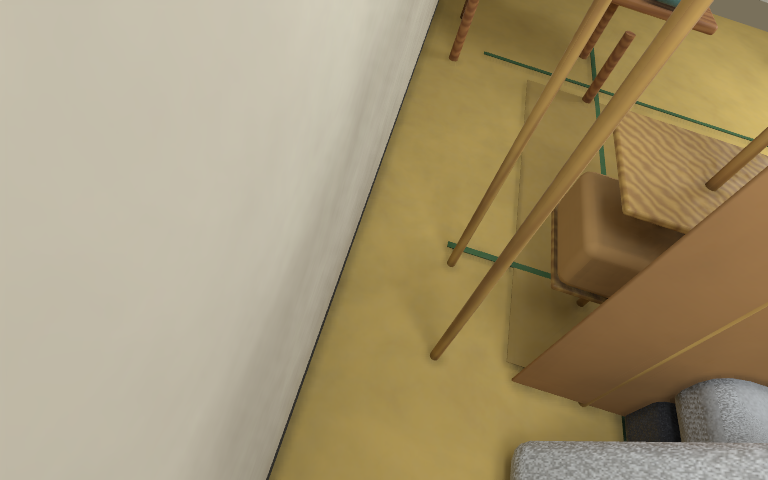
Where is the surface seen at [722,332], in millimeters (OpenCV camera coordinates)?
(846, 231, 1158)

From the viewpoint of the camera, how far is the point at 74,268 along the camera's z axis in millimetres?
142

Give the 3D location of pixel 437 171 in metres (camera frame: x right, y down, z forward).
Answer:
(0.257, -0.329, 2.225)

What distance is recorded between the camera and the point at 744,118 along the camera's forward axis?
123.53 inches

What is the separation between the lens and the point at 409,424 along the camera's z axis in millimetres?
1499

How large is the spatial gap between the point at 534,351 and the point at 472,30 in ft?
7.455

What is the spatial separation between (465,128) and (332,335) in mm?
1393

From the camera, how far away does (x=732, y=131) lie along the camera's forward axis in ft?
9.856

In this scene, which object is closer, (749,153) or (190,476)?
(190,476)

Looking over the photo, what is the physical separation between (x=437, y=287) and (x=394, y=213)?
390 millimetres

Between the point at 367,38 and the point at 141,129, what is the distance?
47.3 centimetres

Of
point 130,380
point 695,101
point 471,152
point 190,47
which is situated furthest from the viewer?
point 695,101

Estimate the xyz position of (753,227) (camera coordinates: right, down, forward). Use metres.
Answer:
(0.713, -0.024, 0.894)

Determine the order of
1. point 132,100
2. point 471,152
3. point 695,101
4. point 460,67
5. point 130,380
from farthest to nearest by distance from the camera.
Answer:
point 695,101, point 460,67, point 471,152, point 130,380, point 132,100

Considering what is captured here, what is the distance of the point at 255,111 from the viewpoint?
10.13 inches

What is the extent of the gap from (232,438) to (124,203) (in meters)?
0.435

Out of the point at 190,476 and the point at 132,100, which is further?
the point at 190,476

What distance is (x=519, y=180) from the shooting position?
7.565 feet

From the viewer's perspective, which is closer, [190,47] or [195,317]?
[190,47]

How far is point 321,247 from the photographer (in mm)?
796

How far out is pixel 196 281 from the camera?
0.250 m

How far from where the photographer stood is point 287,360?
2.708ft

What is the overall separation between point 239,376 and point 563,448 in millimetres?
1189
